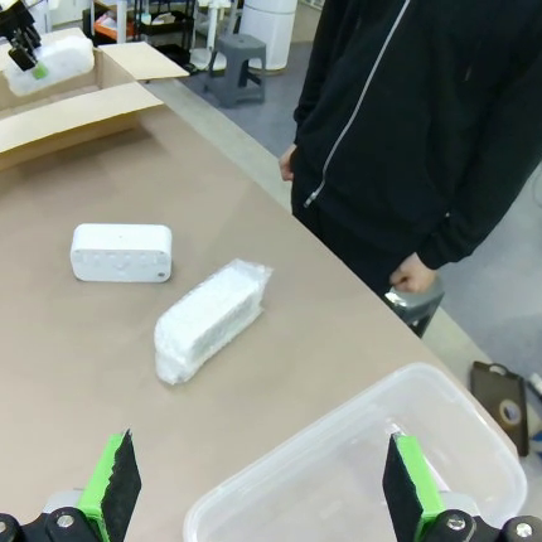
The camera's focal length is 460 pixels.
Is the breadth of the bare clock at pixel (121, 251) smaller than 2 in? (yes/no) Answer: No
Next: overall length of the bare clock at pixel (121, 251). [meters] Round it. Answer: 0.13 m
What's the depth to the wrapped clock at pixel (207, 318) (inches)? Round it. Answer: 20 in
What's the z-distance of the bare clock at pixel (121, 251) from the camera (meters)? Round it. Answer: 0.58 m
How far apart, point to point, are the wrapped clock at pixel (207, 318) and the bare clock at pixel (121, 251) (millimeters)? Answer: 158 mm
